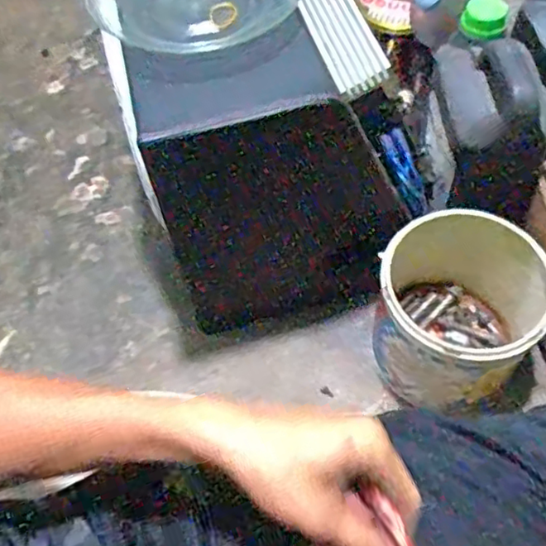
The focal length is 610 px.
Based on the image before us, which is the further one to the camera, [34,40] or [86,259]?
[34,40]

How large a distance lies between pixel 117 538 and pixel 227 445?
13.1 cm

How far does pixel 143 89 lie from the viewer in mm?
547

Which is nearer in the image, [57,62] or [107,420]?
[107,420]

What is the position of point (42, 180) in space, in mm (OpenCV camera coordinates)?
(-398, -160, 1038)

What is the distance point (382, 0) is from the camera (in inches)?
36.97

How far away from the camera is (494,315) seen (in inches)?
32.55

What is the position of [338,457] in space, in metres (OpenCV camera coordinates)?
(0.035, 0.100, 0.347)

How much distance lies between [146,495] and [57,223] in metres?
0.649

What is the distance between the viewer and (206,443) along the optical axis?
1.186 ft

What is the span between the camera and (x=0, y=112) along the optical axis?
1127 mm

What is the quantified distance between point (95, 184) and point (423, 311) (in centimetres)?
56.7

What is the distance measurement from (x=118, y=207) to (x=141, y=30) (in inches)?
16.53

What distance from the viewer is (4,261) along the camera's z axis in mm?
962

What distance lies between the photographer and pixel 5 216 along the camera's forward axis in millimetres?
1006

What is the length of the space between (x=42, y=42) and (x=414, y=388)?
38.48 inches

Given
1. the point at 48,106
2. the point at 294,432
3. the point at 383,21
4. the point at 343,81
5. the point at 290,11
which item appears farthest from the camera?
the point at 48,106

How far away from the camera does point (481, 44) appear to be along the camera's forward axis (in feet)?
2.308

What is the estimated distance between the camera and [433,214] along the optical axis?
0.722m

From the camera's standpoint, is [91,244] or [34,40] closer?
[91,244]

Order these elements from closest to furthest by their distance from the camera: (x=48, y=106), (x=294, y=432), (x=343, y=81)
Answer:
(x=294, y=432)
(x=343, y=81)
(x=48, y=106)

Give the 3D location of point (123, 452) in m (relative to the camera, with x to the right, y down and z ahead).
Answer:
(-0.090, 0.107, 0.378)

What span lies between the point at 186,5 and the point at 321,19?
141mm
